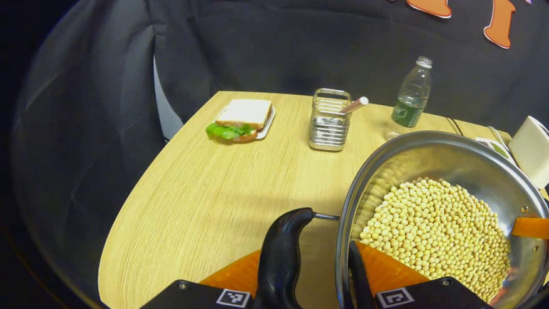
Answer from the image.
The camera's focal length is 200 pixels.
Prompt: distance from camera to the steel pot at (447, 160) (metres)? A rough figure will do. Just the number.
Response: 0.15

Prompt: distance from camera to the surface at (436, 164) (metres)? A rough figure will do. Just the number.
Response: 0.16

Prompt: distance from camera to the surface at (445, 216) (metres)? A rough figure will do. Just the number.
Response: 0.14

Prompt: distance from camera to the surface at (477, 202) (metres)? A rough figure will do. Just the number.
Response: 0.13

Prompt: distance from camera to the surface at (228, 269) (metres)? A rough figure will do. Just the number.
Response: 0.10

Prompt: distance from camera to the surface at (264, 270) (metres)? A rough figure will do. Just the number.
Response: 0.09

